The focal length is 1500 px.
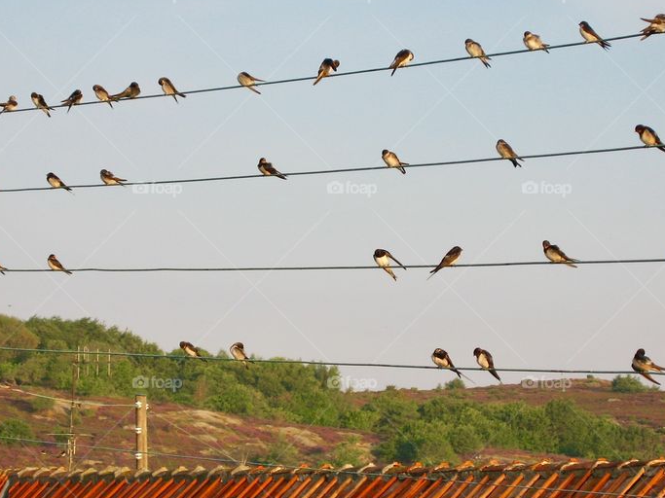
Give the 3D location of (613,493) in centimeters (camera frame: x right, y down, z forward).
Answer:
(309, 269, 1650)

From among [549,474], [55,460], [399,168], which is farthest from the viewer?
[55,460]

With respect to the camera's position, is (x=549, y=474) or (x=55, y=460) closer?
(x=549, y=474)

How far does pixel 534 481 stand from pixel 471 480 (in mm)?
1037

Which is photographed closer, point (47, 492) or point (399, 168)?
point (399, 168)

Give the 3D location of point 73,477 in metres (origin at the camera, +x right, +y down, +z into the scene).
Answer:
(-3.82, 3.37, 22.16)

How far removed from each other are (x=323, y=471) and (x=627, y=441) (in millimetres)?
62191

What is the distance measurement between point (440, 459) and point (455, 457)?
9.21 feet

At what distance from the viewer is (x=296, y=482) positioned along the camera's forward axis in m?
19.8

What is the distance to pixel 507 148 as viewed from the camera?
60.1 ft

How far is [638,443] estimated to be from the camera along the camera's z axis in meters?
78.3

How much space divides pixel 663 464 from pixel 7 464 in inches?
2524

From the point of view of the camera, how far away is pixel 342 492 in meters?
19.1

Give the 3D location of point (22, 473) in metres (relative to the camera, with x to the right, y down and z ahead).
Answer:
(-4.80, 3.48, 23.29)

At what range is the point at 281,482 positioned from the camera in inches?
783

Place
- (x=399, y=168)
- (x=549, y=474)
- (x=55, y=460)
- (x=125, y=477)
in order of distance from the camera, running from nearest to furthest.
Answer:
(x=399, y=168)
(x=549, y=474)
(x=125, y=477)
(x=55, y=460)

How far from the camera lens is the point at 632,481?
55.1 feet

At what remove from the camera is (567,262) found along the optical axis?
13.4 m

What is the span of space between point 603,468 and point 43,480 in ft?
30.3

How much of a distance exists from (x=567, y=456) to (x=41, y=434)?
91.4 feet

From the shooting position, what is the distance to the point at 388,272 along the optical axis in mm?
15727

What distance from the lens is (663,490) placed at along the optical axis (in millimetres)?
16548

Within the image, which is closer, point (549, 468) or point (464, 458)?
point (549, 468)
